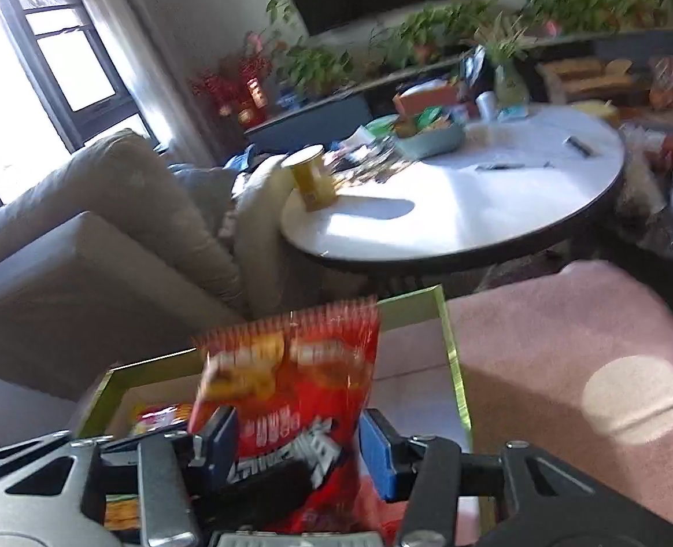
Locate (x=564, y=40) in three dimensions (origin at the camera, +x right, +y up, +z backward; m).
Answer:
(1.225, 1.257, -1.804)

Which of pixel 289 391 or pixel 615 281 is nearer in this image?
pixel 289 391

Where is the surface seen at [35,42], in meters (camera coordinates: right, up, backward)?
(-1.295, 1.086, -1.363)

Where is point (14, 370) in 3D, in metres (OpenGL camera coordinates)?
(-0.624, -0.177, -0.647)

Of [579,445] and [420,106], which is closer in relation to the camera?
[579,445]

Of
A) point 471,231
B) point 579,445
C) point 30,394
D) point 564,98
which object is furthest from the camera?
point 564,98

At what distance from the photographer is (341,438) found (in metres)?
0.130

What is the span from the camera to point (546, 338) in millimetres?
278

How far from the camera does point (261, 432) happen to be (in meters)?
0.133

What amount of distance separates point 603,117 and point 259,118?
170.7 centimetres

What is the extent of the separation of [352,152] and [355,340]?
0.929 m

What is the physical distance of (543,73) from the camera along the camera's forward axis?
1792 millimetres

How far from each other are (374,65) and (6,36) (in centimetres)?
185.4

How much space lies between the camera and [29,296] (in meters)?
0.453

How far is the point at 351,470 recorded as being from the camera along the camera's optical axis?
126 mm

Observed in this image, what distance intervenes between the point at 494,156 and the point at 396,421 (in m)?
0.691

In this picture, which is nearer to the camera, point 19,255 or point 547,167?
point 19,255

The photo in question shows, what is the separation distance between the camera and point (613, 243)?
24.47 inches

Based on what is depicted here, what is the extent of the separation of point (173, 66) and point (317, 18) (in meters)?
0.831

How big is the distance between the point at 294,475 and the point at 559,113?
1.072 meters

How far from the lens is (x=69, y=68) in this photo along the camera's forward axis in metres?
1.640

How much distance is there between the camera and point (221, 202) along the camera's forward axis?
767mm

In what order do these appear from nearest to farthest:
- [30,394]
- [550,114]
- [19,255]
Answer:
1. [19,255]
2. [550,114]
3. [30,394]
